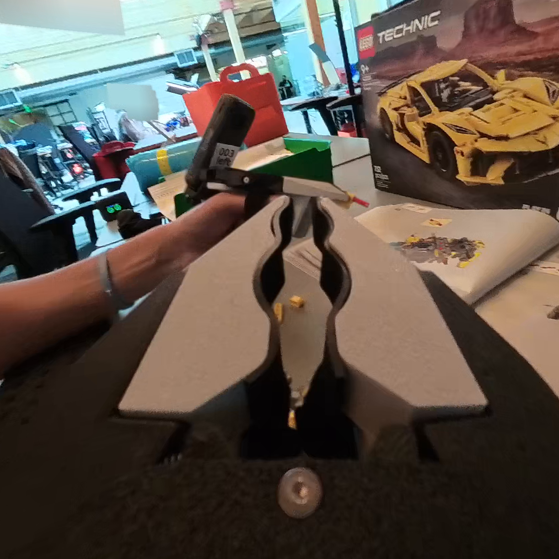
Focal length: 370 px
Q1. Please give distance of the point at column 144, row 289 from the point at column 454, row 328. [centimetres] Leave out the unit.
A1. 39.0

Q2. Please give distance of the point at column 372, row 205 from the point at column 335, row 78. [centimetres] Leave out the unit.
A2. 348.3

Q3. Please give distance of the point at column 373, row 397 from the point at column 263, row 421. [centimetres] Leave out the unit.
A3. 20.8

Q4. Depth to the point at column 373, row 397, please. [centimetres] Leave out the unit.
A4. 6.9

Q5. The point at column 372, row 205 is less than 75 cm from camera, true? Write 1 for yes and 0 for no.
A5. 1

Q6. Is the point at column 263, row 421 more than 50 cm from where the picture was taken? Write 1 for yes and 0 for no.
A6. 0

